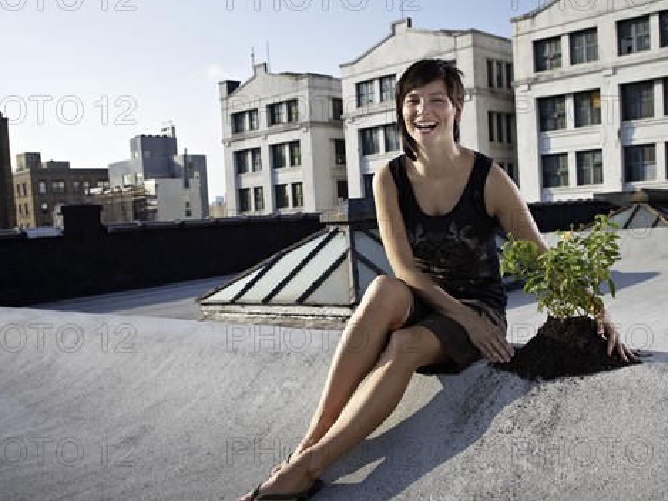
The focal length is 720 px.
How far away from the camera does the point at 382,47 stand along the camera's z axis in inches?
2052

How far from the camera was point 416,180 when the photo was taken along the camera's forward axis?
4427mm

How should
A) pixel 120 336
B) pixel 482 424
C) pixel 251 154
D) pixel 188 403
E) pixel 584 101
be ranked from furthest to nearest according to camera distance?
pixel 251 154
pixel 584 101
pixel 120 336
pixel 188 403
pixel 482 424

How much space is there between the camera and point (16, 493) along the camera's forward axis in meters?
4.62

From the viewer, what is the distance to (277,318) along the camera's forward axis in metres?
10.7

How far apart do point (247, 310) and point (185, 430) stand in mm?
5797

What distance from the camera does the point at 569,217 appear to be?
27.0m

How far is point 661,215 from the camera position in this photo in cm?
1899

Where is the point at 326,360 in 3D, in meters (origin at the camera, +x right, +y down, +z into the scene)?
(-0.05, 0.80, 5.24)

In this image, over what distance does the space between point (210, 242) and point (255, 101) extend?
141 feet

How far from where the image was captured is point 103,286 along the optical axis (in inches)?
760

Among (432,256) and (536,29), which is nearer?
(432,256)

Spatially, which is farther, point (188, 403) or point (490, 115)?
point (490, 115)

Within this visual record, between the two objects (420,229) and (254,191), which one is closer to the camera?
(420,229)

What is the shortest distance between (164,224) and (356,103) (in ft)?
118

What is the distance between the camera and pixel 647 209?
763 inches

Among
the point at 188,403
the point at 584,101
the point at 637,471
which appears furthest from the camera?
the point at 584,101

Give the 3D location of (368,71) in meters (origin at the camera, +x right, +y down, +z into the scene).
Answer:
(2.54, -13.21, 53.48)

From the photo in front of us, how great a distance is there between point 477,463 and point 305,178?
56.1m

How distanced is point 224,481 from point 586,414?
2.18 m

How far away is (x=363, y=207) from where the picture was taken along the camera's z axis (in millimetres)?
11738

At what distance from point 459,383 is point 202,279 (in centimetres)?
1799

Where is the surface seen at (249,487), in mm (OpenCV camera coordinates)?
(-501, 1416, 4312)
